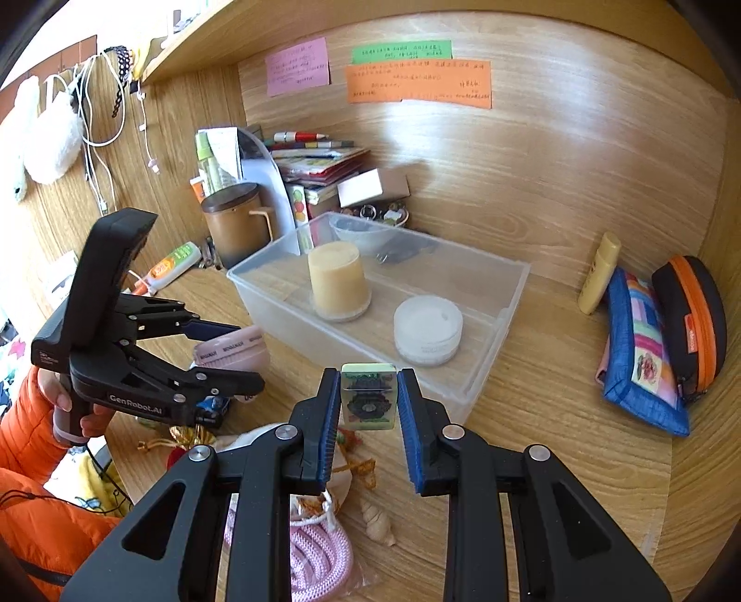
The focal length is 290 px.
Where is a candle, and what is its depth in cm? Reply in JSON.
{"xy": [341, 289], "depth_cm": 28.5}
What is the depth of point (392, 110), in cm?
32.3
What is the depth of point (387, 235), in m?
0.32
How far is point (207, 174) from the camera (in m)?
0.36
